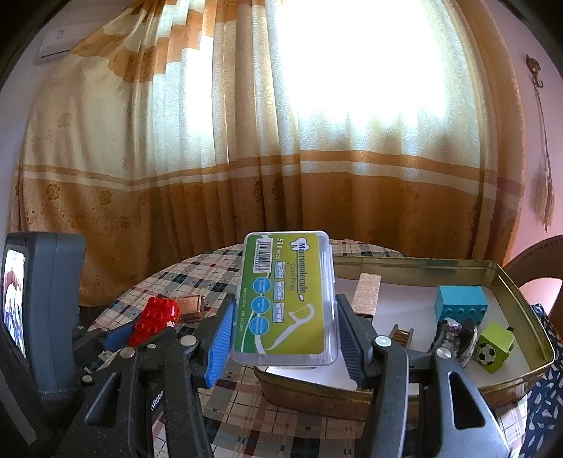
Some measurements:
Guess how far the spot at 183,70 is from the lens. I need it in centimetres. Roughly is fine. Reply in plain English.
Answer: Relative to the camera, the spot at 183,70 sits at a depth of 70 centimetres.
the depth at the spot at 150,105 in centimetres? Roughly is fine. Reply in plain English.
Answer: From the lens, the spot at 150,105 is about 94 centimetres away.
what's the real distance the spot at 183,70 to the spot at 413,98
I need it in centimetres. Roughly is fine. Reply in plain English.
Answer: The spot at 183,70 and the spot at 413,98 sit about 98 centimetres from each other.
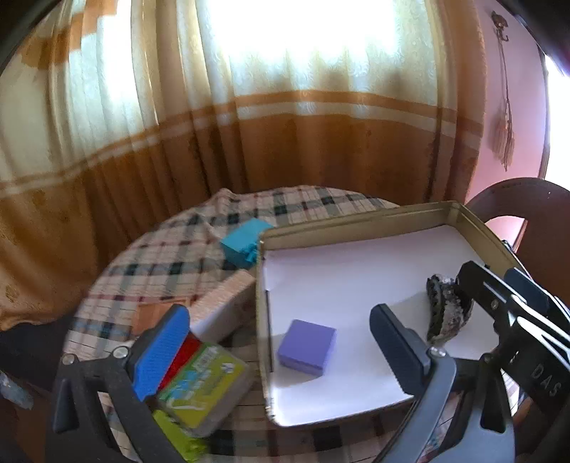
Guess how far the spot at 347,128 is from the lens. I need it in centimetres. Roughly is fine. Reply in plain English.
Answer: Relative to the camera, the spot at 347,128 sits at a depth of 46 centimetres.
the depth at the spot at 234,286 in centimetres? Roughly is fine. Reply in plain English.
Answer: From the lens, the spot at 234,286 is about 19 centimetres away.
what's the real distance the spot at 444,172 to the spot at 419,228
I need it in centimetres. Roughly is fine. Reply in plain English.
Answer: The spot at 444,172 and the spot at 419,228 sit about 27 centimetres from each other.
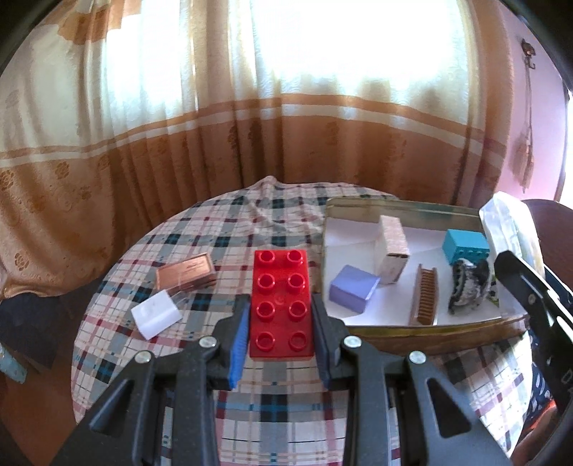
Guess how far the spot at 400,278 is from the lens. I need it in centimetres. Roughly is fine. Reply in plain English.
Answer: Relative to the camera, the spot at 400,278 sits at a depth of 22 centimetres.
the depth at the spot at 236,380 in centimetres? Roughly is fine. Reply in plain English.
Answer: From the lens, the spot at 236,380 is about 7 centimetres away.
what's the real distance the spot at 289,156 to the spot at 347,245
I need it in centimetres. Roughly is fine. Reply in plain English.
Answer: The spot at 289,156 and the spot at 347,245 sit about 41 centimetres from each other.
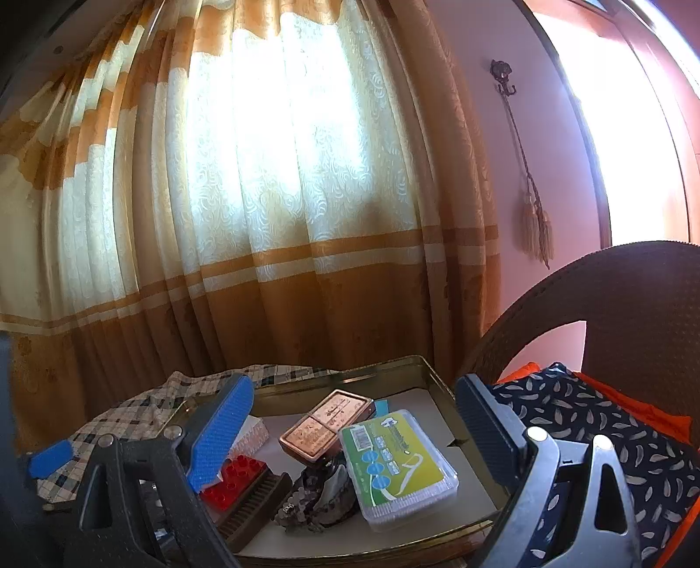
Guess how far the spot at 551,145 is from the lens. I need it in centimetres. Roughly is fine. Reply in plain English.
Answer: Relative to the camera, the spot at 551,145 sits at a depth of 49 centimetres.
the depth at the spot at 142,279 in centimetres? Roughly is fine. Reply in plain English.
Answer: From the lens, the spot at 142,279 is about 57 centimetres away.
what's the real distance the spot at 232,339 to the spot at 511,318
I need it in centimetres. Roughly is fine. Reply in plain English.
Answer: The spot at 232,339 and the spot at 511,318 sit about 61 centimetres from each other.
